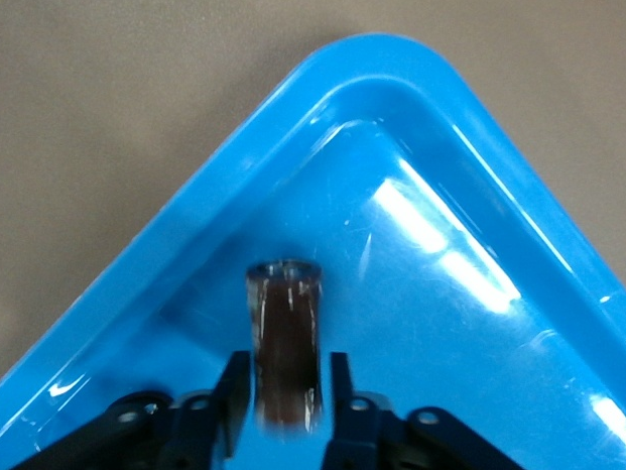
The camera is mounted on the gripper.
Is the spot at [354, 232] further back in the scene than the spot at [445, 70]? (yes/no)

yes

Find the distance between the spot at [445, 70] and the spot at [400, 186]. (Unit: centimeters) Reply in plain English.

Approximately 5 cm.

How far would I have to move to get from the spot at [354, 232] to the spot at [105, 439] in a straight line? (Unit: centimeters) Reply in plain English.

approx 11 cm

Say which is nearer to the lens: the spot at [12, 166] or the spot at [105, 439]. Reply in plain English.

Should be the spot at [105, 439].

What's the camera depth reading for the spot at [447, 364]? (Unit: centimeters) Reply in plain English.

Somewhere near 18 cm.

